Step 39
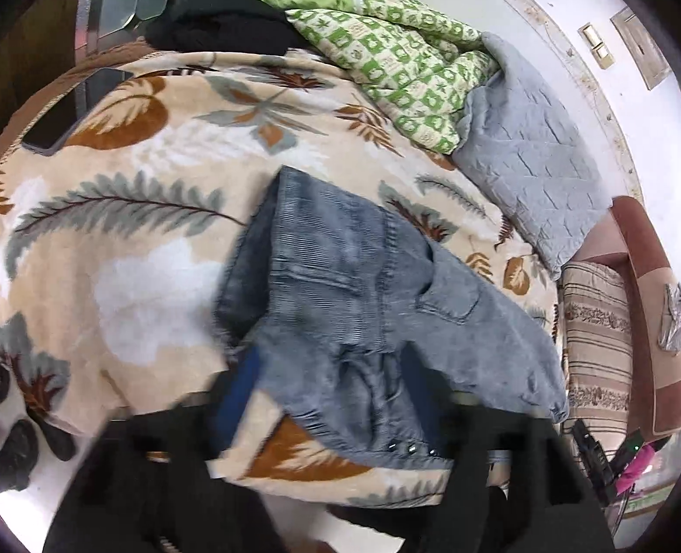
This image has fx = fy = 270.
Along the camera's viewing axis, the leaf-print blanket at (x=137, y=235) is 17 centimetres out.
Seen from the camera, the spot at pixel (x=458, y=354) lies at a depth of 28 centimetres.
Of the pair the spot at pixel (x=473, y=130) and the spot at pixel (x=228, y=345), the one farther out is the spot at pixel (x=473, y=130).
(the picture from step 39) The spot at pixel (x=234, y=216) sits 22 centimetres from the camera.
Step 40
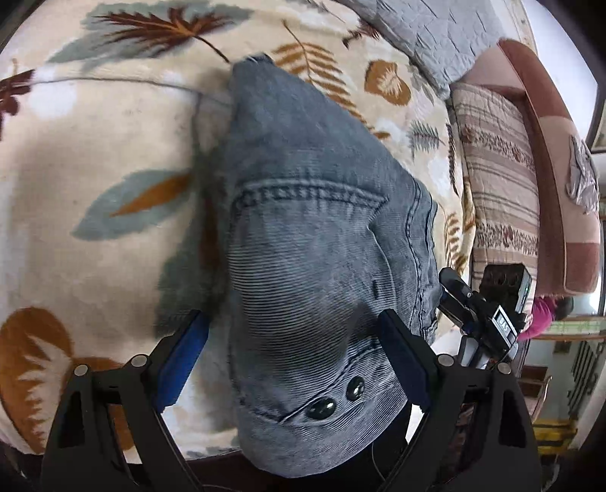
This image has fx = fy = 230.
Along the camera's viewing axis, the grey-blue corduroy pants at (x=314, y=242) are 9 centimetres out.
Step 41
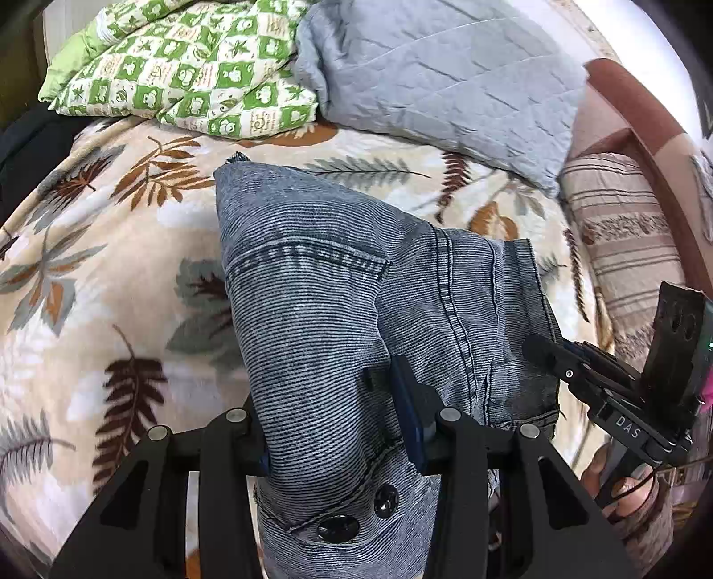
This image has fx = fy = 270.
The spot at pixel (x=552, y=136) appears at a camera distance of 37 centimetres.
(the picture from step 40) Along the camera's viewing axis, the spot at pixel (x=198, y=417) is 11 centimetres out.
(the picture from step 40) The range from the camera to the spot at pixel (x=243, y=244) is 9 centimetres.
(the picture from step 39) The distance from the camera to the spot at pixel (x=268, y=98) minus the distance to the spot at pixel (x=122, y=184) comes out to 12 centimetres.
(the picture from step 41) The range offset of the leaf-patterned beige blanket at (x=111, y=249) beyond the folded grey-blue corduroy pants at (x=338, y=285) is 10 centimetres.
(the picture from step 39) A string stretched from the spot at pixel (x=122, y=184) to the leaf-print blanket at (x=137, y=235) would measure 6 centimetres.
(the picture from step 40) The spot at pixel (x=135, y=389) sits 5 centimetres from the camera.
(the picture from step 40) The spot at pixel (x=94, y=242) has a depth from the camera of 9 centimetres.
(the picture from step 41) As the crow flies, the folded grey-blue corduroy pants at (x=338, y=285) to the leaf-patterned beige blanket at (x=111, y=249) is 26 centimetres.
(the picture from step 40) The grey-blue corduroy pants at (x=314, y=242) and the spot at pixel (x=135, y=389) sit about 8 centimetres from each other.
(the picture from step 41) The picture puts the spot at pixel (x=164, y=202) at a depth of 24 centimetres.
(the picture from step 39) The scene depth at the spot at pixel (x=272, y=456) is 17 centimetres.
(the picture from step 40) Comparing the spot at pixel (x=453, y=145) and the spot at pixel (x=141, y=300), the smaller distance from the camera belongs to the spot at pixel (x=141, y=300).
